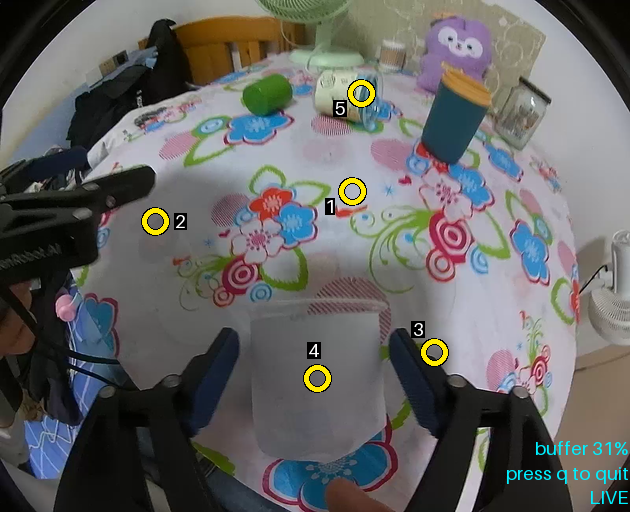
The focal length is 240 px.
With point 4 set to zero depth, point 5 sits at 12.7 centimetres.
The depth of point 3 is 15.4 centimetres.
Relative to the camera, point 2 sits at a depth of 19.7 centimetres.
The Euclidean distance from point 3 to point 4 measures 11.1 centimetres.
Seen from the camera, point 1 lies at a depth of 21.4 centimetres.
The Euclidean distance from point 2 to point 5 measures 25.5 centimetres.
